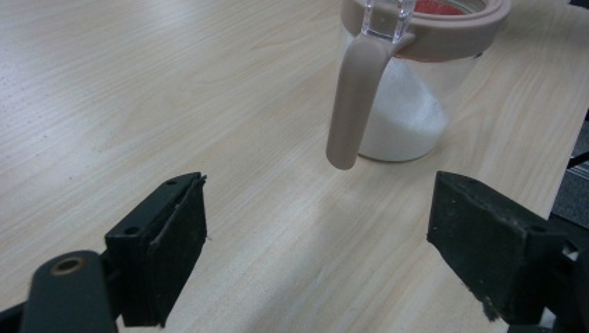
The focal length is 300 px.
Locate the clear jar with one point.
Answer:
(409, 104)

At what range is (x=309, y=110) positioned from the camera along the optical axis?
9.18 inches

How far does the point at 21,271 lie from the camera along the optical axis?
5.92 inches

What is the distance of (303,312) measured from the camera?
142 millimetres

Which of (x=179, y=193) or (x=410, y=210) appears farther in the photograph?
(x=410, y=210)

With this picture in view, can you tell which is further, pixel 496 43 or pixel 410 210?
pixel 496 43

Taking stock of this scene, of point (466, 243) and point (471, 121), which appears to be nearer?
point (466, 243)

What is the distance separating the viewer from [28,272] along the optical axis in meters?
0.149

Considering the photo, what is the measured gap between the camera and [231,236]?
16.5 cm

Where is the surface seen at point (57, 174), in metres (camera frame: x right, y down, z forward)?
(-0.149, 0.005, 0.188)

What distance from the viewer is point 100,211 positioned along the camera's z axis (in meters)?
0.173

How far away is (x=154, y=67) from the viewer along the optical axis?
264 mm

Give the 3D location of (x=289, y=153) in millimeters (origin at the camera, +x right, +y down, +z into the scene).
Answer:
(-3, -9, 205)

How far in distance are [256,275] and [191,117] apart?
0.131 meters

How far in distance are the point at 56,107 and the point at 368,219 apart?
24.3cm

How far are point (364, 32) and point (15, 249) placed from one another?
20.5 cm

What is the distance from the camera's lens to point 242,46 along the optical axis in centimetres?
29.1

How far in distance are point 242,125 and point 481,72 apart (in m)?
0.220
